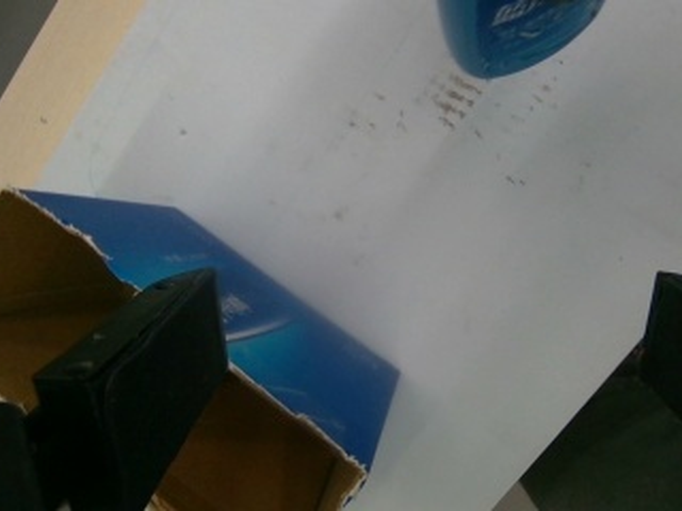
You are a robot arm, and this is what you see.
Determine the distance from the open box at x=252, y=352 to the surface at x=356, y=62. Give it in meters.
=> 0.251
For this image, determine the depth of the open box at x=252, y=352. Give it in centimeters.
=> 27.0
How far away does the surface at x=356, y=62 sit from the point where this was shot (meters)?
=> 0.383
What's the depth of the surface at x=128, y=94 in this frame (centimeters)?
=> 42.7
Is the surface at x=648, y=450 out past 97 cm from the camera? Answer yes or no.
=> no
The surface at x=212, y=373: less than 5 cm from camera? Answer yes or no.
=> no
